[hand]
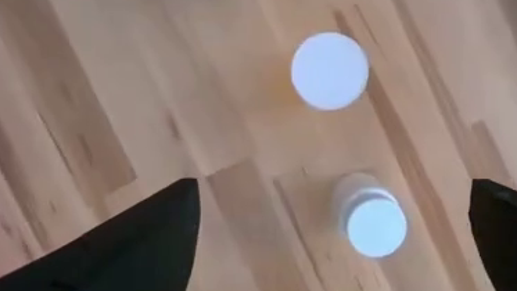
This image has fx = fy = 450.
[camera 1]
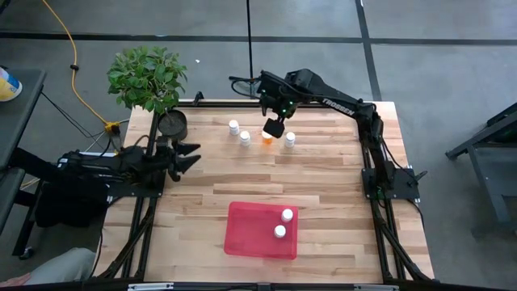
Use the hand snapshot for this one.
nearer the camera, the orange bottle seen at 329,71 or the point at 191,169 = The orange bottle seen at 329,71.
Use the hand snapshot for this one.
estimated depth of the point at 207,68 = 0.33 m.
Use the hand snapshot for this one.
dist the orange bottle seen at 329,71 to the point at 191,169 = 0.13 m.
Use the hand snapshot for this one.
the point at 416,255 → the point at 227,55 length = 0.20 m.
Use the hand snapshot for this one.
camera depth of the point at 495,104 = 0.32 m.
